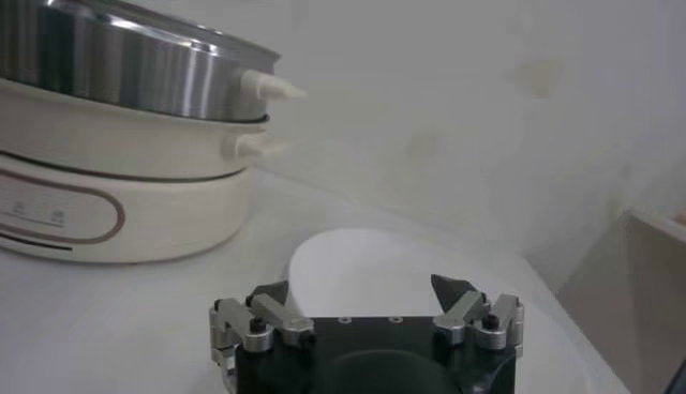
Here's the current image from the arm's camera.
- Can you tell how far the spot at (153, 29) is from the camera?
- 0.259 metres from the camera.
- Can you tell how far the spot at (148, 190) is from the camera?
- 0.304 metres from the camera.
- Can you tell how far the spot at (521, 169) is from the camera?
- 0.666 metres from the camera.
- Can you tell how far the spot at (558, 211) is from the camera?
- 0.679 metres from the camera.
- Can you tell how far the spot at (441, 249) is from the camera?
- 0.523 metres from the camera.
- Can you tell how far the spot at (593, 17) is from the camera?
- 0.586 metres from the camera.
